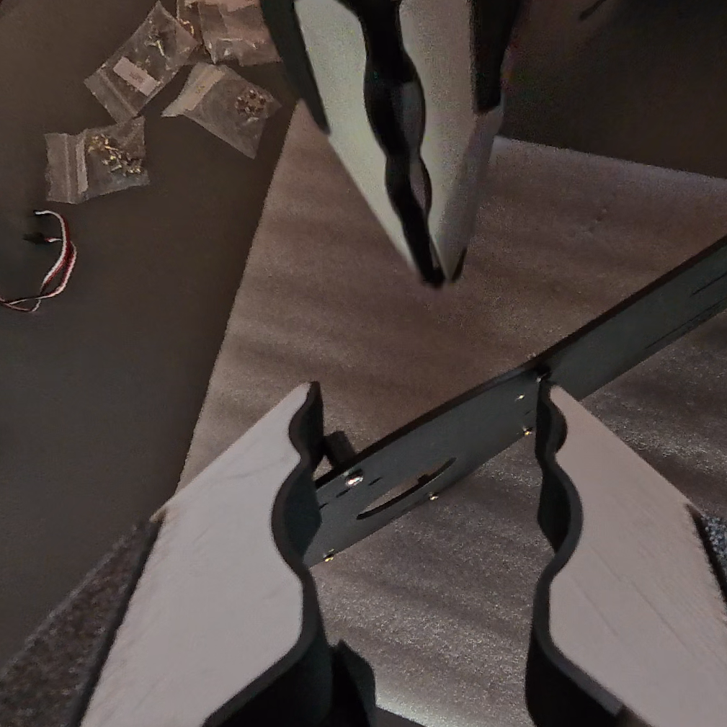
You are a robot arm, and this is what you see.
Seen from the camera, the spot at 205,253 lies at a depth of 33.9 cm.
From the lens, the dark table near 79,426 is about 34.1 cm away.
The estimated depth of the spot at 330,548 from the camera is 23.0 cm.
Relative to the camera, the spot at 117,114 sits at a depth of 37.3 cm.
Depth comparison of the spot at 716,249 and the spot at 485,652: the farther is the spot at 485,652.
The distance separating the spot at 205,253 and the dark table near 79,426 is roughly 11.8 cm.
